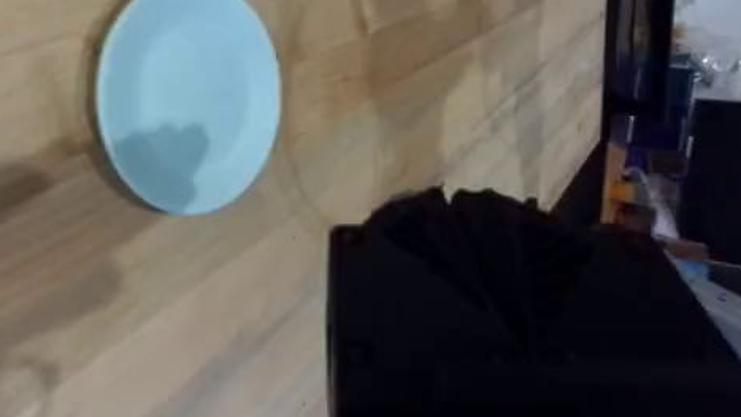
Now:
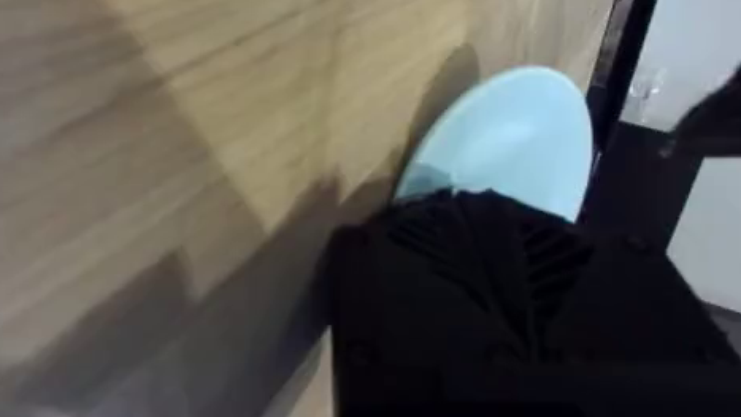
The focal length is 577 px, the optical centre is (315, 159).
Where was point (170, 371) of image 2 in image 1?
out of view
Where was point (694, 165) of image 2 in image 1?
out of view
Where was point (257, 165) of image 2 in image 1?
out of view
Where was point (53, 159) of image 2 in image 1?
out of view
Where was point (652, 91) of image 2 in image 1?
out of view
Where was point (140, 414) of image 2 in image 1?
out of view
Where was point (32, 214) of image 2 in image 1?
out of view
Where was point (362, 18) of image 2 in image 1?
out of view
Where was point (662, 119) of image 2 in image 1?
out of view
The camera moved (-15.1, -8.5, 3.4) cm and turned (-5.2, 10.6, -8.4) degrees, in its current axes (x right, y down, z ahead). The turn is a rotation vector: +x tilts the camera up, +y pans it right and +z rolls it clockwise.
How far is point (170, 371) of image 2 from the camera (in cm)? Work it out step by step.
Match in image 1: out of view, so can't triangulate
Estimated depth ~ 10.6 cm
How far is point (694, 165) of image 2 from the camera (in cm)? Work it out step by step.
Match in image 1: out of view, so can't triangulate
Estimated depth ~ 218.1 cm
